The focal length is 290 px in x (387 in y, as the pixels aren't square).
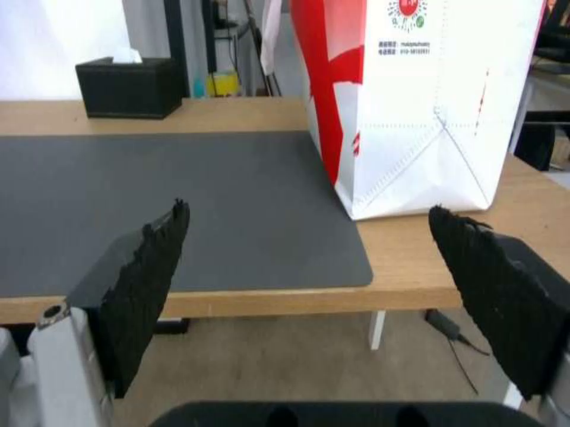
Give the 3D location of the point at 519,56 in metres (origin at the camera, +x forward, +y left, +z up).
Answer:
(0.330, -0.270, 0.137)

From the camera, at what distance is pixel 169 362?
118.3 cm

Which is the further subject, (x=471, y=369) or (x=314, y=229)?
(x=471, y=369)

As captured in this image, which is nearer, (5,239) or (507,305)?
(507,305)

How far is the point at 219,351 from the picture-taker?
1228mm

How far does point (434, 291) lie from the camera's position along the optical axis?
1.038ft

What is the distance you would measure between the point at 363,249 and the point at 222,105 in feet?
1.900

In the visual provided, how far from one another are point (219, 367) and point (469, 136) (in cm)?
110.4

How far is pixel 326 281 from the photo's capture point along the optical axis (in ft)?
1.051

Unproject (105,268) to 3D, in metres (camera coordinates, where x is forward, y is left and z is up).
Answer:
(0.082, 0.051, -0.012)

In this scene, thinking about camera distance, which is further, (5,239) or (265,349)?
(265,349)

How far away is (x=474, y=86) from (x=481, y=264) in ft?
1.026

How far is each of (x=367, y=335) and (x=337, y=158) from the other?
3.534 ft

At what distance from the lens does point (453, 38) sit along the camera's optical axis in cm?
31.8

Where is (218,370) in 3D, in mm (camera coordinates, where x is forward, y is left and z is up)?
(1162, 275, -479)

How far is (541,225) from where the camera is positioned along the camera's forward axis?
0.378 meters

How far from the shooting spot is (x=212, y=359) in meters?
1.195

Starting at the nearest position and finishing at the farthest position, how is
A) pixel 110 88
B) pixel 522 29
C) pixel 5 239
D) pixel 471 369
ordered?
pixel 522 29 < pixel 5 239 < pixel 110 88 < pixel 471 369

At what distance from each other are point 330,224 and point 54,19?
35.71 inches

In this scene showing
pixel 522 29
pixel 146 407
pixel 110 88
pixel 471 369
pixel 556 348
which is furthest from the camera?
pixel 471 369

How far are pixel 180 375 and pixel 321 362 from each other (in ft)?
1.877

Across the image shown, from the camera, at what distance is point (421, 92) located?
334mm

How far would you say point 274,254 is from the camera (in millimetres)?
348
